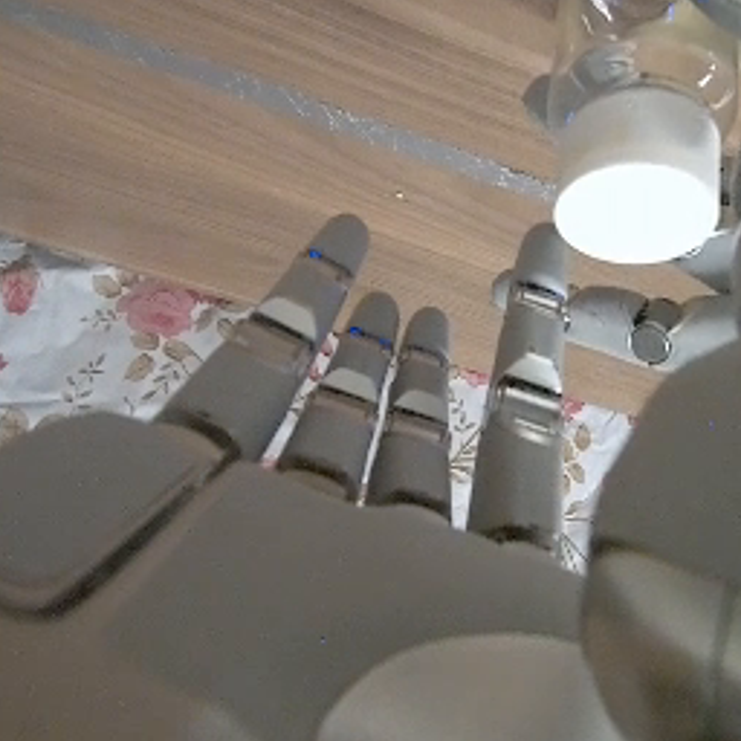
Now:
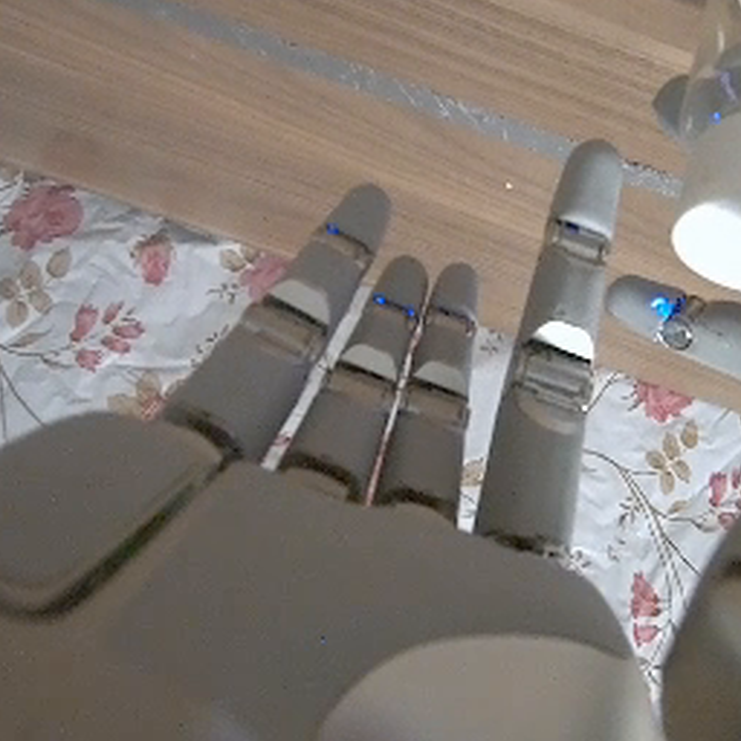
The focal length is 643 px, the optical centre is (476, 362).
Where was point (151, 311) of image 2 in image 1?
[15, 342]
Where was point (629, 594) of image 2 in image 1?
hidden
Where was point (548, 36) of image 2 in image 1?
[430, 46]
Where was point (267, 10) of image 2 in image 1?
[146, 16]
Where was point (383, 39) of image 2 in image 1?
[268, 47]
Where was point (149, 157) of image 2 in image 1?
[11, 175]
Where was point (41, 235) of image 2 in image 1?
out of view
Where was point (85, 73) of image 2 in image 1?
out of view
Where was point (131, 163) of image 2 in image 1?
out of view
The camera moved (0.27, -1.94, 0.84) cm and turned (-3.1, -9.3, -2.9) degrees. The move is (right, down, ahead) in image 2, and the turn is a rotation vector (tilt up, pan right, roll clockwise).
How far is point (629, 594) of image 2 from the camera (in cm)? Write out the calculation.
Same point in image 1: hidden, so can't triangulate
Depth by eye ≈ 56.6 cm
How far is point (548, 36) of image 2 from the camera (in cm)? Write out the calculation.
Same point in image 1: (430, 46)
Lens distortion: small, but non-square pixels can throw off triangulation
Depth by eye ≈ 28.7 cm
